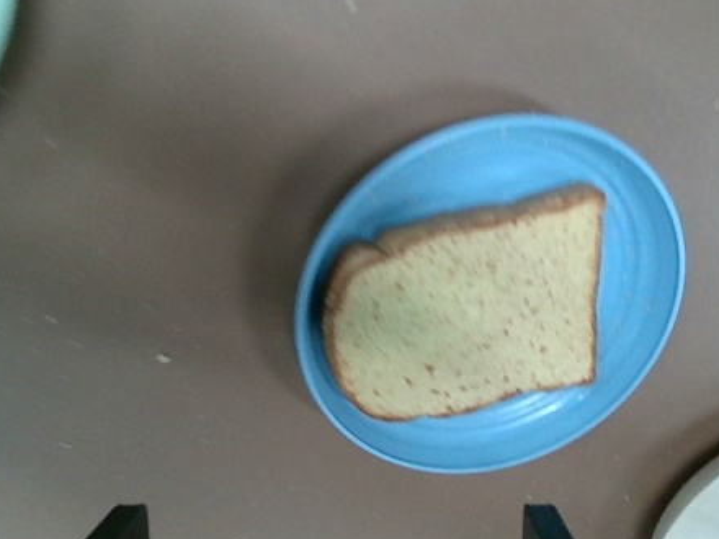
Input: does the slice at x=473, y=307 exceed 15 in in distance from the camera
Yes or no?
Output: no
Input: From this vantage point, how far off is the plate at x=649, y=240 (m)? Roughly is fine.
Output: It's about 0.32 m away.
